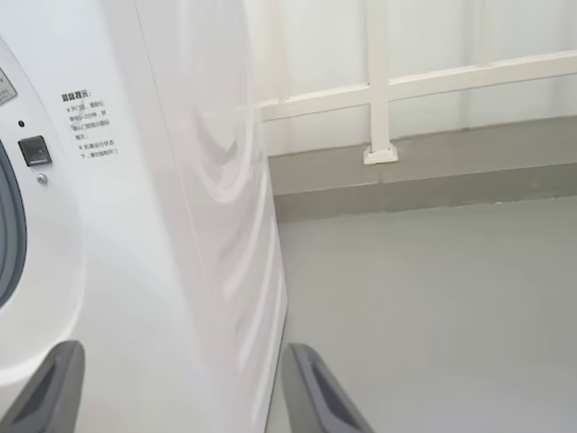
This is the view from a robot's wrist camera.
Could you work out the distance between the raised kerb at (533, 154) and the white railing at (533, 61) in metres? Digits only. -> 0.182
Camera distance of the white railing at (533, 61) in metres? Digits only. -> 1.202
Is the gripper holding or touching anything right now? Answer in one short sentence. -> No, its fingers are open and nothing is held between them.
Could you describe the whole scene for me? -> A white front-loading appliance that looks like a washing machine stands on the left, with part of its round door and some printed Chinese text visible. To its right is a smooth grey floor that ends at a low raised edge with a white railing above it. Two grey gripper fingers reach in from the bottom of the view.
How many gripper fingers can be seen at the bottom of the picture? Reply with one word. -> Two
